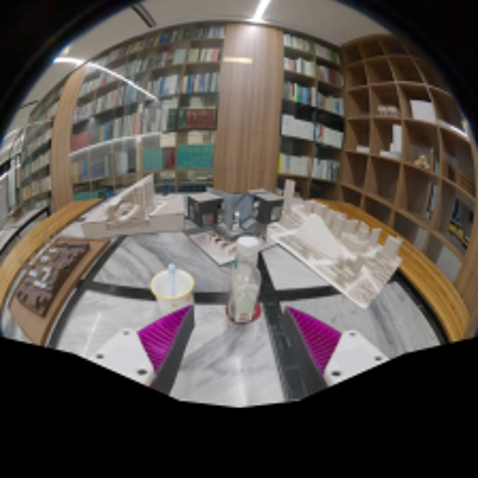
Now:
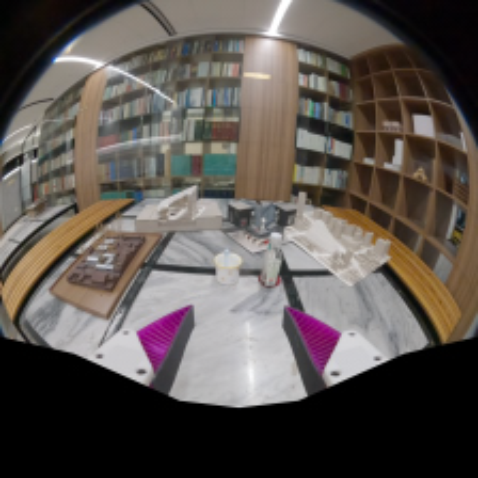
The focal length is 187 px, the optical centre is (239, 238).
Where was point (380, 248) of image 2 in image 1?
[392, 248]
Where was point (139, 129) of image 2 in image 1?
[111, 122]
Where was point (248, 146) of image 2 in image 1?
[227, 134]
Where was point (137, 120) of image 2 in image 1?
[110, 114]
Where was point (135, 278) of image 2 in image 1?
[67, 301]
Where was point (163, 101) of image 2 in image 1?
[136, 92]
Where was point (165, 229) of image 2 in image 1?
[115, 233]
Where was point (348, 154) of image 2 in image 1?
[340, 143]
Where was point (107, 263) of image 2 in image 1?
[43, 280]
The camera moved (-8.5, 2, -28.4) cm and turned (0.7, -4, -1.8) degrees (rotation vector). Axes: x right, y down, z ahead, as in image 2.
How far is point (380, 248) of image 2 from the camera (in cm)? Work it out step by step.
In image 1: (392, 248)
Lens distortion: too large to triangulate
Estimated depth ≈ 91.2 cm
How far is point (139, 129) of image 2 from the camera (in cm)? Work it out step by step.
In image 1: (111, 122)
Lens distortion: too large to triangulate
Estimated depth ≈ 201.5 cm
